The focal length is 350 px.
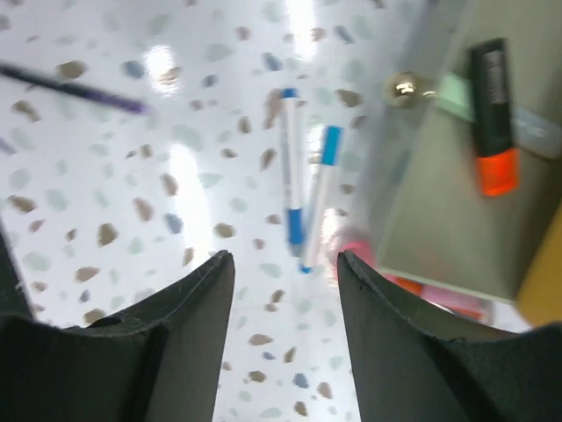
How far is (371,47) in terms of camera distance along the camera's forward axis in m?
0.26

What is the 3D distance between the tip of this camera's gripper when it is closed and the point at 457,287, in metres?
0.12

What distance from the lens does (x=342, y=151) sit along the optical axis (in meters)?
0.28

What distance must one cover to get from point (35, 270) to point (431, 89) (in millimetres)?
333

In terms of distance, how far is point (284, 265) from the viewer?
301mm

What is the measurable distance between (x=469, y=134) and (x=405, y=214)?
8.1cm

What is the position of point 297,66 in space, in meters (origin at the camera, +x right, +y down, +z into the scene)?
(0.007, -0.115, 0.263)

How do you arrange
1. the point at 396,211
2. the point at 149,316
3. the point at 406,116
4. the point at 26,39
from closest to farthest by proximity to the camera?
the point at 149,316 < the point at 396,211 < the point at 406,116 < the point at 26,39

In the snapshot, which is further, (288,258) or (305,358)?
(305,358)

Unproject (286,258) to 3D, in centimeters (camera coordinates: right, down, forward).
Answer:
(-0.1, 3.6, 29.9)

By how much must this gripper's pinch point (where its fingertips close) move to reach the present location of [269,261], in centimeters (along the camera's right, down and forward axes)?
(-1.5, 2.1, 15.0)

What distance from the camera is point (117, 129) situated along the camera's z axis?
10.51 inches

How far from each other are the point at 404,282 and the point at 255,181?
143 millimetres

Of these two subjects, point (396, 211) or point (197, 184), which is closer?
point (396, 211)

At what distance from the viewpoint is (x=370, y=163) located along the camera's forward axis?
28.4 cm

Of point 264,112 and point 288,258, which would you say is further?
point 288,258

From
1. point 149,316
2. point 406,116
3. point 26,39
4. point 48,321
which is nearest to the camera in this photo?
point 149,316

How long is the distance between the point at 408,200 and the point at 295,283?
0.12 meters

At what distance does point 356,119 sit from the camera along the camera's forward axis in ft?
0.90

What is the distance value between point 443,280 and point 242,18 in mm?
230

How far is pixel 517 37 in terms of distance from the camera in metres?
0.23

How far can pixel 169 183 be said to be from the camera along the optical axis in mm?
279

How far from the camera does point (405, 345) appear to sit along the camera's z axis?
0.207 feet

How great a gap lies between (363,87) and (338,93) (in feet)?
0.07

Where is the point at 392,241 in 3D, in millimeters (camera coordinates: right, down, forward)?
(69, 16, 228)

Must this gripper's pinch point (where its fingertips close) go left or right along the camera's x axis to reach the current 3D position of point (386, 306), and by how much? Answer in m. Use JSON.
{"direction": "right", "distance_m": 0.026}

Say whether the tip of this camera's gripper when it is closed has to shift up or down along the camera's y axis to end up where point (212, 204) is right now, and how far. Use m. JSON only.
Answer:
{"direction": "up", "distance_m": 0.028}
